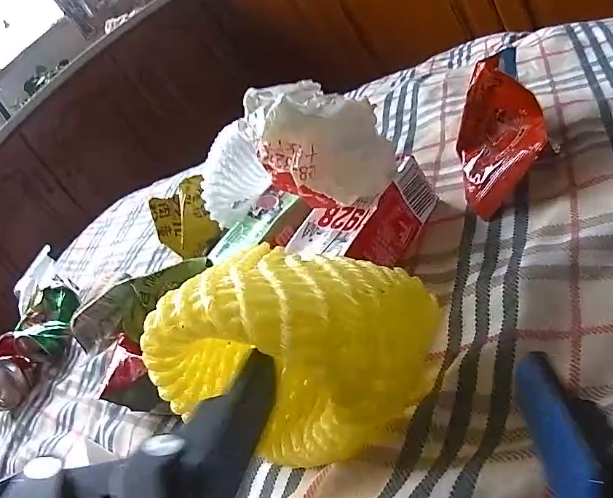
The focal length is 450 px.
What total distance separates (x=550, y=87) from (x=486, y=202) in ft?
0.372

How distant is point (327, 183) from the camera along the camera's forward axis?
18.9cm

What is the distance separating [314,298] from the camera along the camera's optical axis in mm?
118

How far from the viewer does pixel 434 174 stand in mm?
251

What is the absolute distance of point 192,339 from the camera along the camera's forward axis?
12.6cm

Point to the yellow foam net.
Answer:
(306, 351)

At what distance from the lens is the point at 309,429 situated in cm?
13.2

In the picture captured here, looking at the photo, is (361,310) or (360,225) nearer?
(361,310)

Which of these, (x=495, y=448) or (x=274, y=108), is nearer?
(x=495, y=448)

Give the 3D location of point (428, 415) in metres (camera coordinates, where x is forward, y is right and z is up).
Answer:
(0.143, 0.040, -0.058)

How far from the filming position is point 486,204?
0.197m

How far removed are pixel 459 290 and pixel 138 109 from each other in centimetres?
127.1

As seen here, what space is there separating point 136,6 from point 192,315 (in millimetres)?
1742

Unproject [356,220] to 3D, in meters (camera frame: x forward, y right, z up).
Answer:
(0.208, 0.023, 0.013)

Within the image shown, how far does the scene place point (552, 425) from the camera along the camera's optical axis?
0.260ft

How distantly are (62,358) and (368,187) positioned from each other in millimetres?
370

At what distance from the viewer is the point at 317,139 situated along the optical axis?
18.1 centimetres
